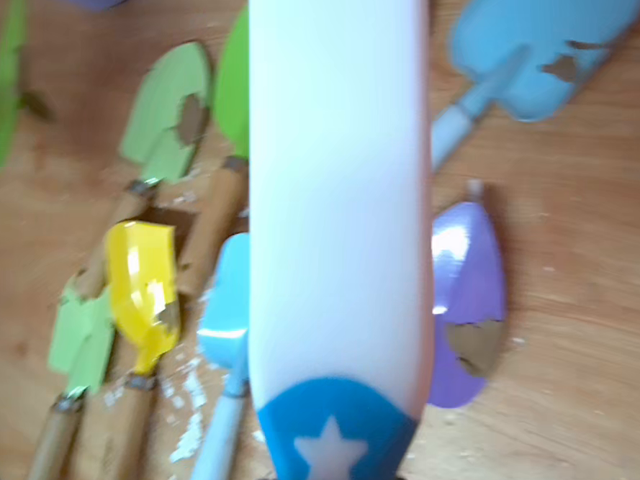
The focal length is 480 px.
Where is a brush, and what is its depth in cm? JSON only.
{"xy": [338, 109], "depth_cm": 7.6}
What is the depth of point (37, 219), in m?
0.451
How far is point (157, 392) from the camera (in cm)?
36.3
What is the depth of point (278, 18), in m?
0.078
